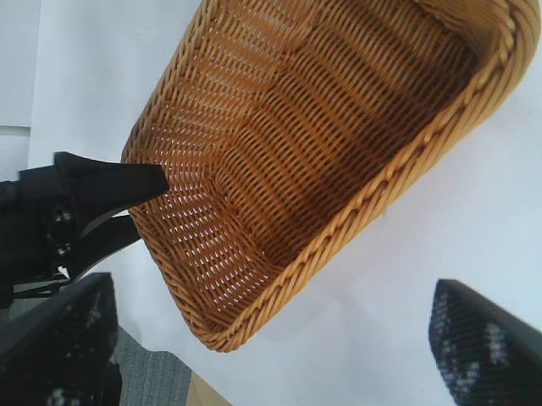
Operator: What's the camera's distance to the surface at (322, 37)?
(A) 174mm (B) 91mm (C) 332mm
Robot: (C) 332mm
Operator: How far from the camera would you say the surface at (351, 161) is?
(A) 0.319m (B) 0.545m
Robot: (A) 0.319m
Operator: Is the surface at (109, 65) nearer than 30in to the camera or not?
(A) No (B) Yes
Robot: (B) Yes
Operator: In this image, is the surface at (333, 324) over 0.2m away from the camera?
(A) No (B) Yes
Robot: (B) Yes
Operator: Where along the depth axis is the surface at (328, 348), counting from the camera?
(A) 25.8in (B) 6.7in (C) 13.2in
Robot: (C) 13.2in
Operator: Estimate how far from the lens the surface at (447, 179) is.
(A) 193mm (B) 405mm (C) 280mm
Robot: (C) 280mm
